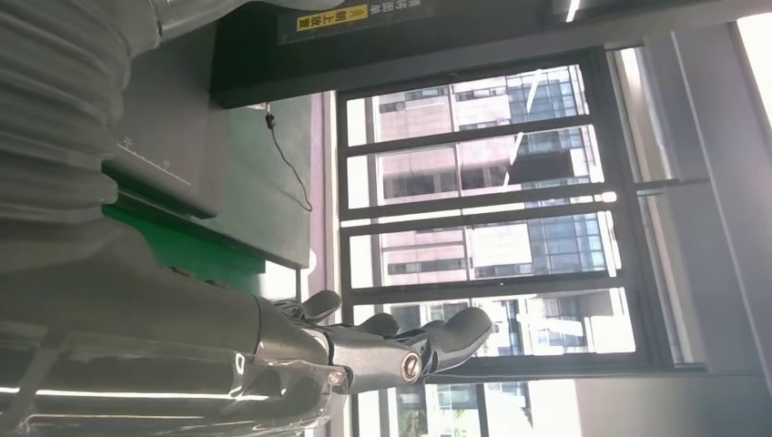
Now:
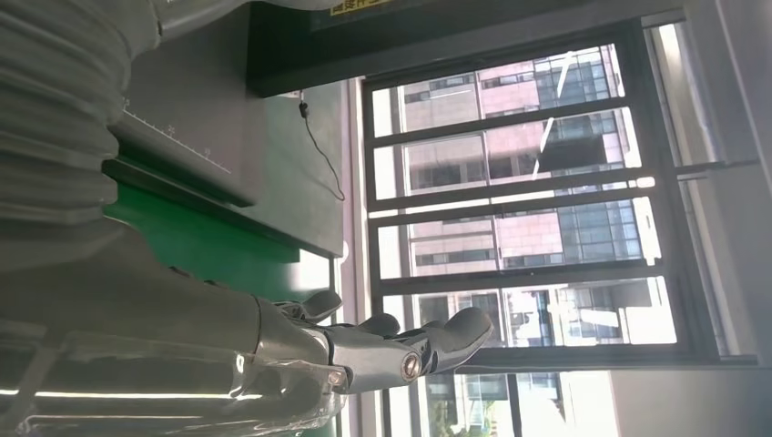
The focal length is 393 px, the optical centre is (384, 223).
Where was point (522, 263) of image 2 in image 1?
[492, 273]
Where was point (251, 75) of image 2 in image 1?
[215, 87]
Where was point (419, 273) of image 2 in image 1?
[391, 282]
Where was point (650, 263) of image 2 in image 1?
[612, 274]
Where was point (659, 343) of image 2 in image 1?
[620, 352]
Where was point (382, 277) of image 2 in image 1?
[353, 286]
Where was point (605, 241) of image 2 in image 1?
[572, 252]
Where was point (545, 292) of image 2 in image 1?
[515, 302]
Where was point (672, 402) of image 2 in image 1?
[632, 409]
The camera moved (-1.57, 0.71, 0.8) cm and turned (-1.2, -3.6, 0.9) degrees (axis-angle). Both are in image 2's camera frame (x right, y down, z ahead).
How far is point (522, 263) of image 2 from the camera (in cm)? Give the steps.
Match in image 1: (492, 273)
Lens distortion: small
Corrected for the turn = (492, 273) rotated by (1.2, 3.6, -0.9) degrees = (519, 264)
Parallax in x = 519 - 522 = -3 px, too small to triangulate
Estimated depth ≈ 240.1 cm
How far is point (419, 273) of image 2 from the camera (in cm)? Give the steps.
Match in image 1: (391, 282)
Lens distortion: small
Corrected for the turn = (391, 282) rotated by (1.2, 3.6, -0.9) degrees = (417, 273)
Parallax in x = 417 - 419 = -2 px, too small to triangulate
Estimated depth ≈ 261.8 cm
